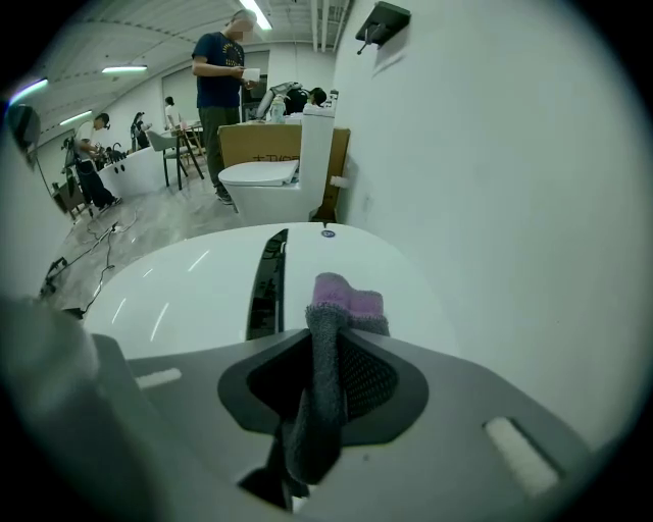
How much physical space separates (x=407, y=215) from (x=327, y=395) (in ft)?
1.085

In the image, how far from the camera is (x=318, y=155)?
0.586m

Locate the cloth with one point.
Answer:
(342, 307)

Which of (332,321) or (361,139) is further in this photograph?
(361,139)

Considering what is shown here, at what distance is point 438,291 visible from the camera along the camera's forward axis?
20.8 centimetres

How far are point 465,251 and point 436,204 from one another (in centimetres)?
9.7

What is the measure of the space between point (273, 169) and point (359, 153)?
1.506 feet

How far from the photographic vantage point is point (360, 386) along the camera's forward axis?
0.072 m

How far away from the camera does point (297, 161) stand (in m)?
0.865

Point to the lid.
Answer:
[195,291]

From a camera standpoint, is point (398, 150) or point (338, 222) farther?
point (338, 222)

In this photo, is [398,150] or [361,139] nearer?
[398,150]

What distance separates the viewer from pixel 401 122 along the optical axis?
0.292 m

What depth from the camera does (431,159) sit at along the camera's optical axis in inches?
8.61

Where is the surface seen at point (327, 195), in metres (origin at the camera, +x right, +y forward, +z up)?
(0.003, 1.090, 0.444)

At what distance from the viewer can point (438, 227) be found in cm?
21.6

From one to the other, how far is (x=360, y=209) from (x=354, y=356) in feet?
1.946

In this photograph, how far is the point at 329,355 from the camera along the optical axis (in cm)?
9.3

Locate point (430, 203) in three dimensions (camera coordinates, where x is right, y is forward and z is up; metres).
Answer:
(0.181, 0.233, 0.092)
